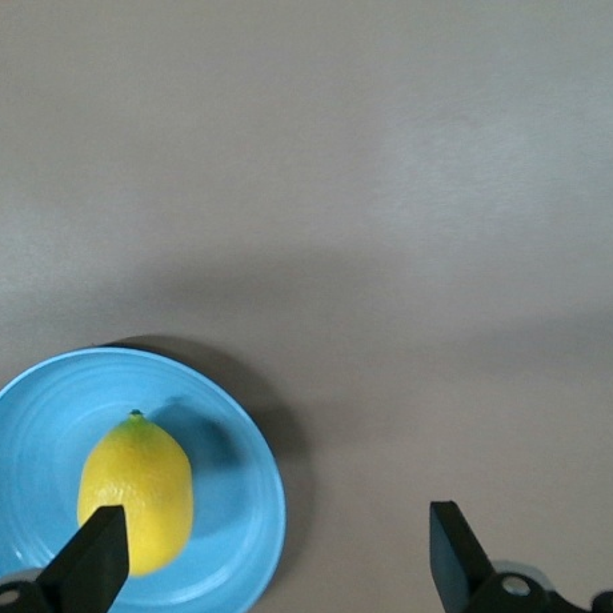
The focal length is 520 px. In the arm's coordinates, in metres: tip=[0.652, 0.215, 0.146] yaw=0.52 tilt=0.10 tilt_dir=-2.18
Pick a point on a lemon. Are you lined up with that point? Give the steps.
Lemon: at (139, 491)
Where the gripper would land: (315, 380)
Offset right in the picture ≈ -0.087 m
Offset up in the picture ≈ -0.042 m
Picture right, in the arm's axes = (cos(yaw), sin(yaw)) = (cos(0.52), sin(0.52)) = (0.868, 0.497)
Picture up, in the arm's axes = (-sin(yaw), cos(yaw)) = (-0.497, 0.868)
Move = offset right × picture right + offset up × picture up = -0.087 × (0.868, 0.497) + (-0.042) × (-0.497, 0.868) = (-0.055, -0.080) m
New position = tip + move = (0.652, 0.215) + (-0.055, -0.080) = (0.597, 0.135) m
Length of the move = √((-0.055)² + (-0.080)²) = 0.097 m
Lined up (within 0.02 m)? 0.097 ≥ 0.02, so no
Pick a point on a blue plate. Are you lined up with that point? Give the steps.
Blue plate: at (17, 452)
Where the gripper would land: (315, 380)
Offset right in the picture ≈ -0.184 m
Offset up in the picture ≈ -0.042 m
Picture right, in the arm's axes = (cos(yaw), sin(yaw)) = (cos(0.52), sin(0.52)) = (0.868, 0.497)
Picture up, in the arm's axes = (-sin(yaw), cos(yaw)) = (-0.497, 0.868)
Move = offset right × picture right + offset up × picture up = -0.184 × (0.868, 0.497) + (-0.042) × (-0.497, 0.868) = (-0.139, -0.128) m
New position = tip + move = (0.652, 0.215) + (-0.139, -0.128) = (0.513, 0.087) m
Length of the move = √((-0.139)² + (-0.128)²) = 0.189 m
Lined up (within 0.02 m)? 0.189 ≥ 0.02, so no
